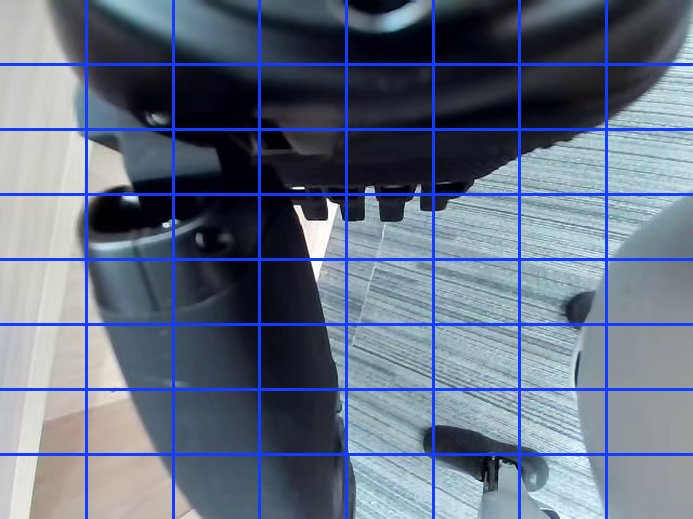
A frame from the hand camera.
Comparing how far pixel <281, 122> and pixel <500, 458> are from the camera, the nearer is pixel <281, 122>.
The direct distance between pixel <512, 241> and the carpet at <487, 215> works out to six centimetres.
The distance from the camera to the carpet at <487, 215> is fifty-six centimetres.
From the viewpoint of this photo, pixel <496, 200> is fifty-six centimetres away.
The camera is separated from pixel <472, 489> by fifty-five centimetres.
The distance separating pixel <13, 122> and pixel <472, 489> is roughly seventy-eight centimetres.
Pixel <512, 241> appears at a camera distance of fifty-five centimetres.
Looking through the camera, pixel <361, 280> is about sixty-five centimetres away.
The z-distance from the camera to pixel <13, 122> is thirty-one centimetres.
